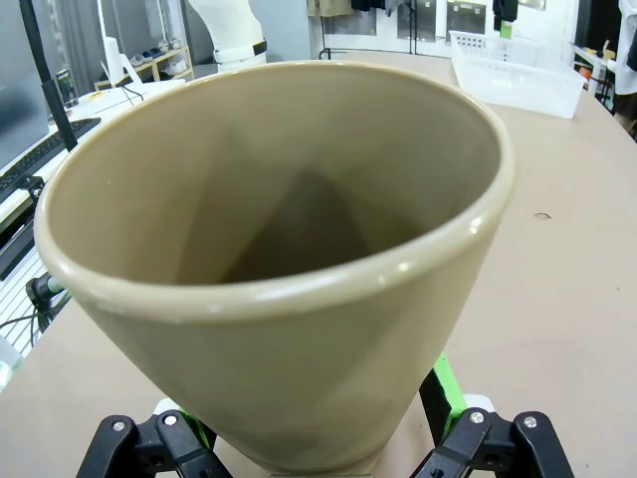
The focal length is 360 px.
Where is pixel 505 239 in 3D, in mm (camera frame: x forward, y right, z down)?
(260, 145, -10)

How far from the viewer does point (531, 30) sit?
2674 millimetres

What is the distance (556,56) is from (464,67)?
3616 millimetres

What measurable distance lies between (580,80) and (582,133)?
3.38 inches

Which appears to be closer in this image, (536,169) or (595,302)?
(595,302)

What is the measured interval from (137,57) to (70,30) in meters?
0.660

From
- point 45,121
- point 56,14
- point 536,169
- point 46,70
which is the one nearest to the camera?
point 536,169

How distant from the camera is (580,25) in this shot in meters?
2.375

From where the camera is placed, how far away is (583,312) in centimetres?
20.0

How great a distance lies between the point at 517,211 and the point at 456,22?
367.6 cm

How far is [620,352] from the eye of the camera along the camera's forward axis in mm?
173

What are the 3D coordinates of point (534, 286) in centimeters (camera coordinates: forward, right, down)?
(22.2, 15.0, 2.4)

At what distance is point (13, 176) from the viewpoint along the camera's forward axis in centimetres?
61.1

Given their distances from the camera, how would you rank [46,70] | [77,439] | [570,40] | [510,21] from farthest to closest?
[570,40] > [510,21] > [46,70] > [77,439]

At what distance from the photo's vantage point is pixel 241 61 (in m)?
0.658

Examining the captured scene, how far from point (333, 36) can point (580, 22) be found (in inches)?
104.34

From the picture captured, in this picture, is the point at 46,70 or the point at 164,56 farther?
the point at 164,56

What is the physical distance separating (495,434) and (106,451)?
104 mm

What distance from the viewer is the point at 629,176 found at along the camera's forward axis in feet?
1.072

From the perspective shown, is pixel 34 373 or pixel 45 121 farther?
pixel 45 121

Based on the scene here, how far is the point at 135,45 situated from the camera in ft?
8.277

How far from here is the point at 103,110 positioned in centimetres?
88.1

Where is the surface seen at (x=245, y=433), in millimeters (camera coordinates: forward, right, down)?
(79, -18, 44)
